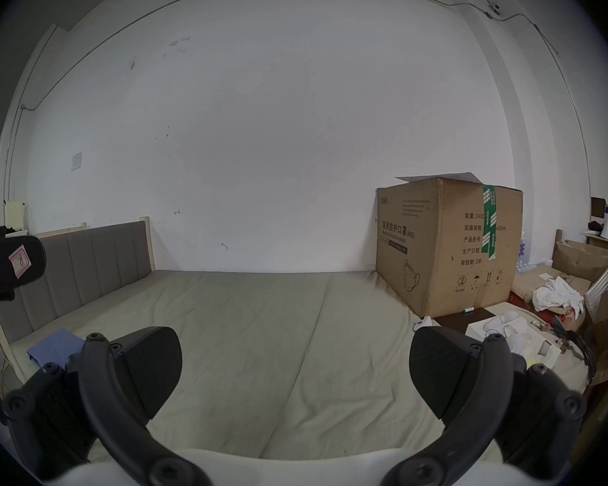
Input: Not the pixel distance, the real one: how far is the surface at (229, 121) from the surface at (335, 60) (cm)?
Output: 82 cm.
Input: Could you work out the distance between the surface at (200, 116) and the surface at (338, 72) (cm)?
Output: 94 cm.
Input: Tell me the distance from the viewpoint to the surface at (200, 116). I need it in cm.
Output: 104 cm.
Input: Is distance camera to the surface at (263, 158) smaller than 70 cm?
Output: No.
Input: Give me the range from the camera to the surface at (212, 234). I need it in cm.
Output: 118 cm.
Input: quick check: the surface at (316, 324) or the surface at (335, 60) closer to cam?
Output: The surface at (316, 324).
Input: what depth is the surface at (338, 72) at
I need it in cm.
Output: 100 cm.
Input: If I'm looking through this camera, how far away is the surface at (229, 121) (cm)?
Output: 106 cm.
